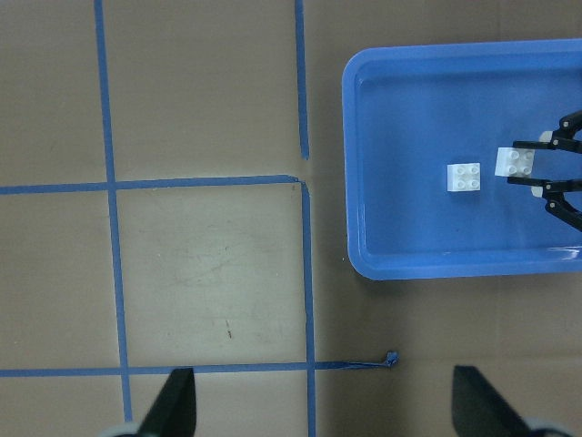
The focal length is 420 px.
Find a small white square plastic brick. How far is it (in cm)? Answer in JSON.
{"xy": [464, 177], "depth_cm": 49.5}
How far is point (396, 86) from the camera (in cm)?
50.7
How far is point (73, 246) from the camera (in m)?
0.532
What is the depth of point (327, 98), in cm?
51.1
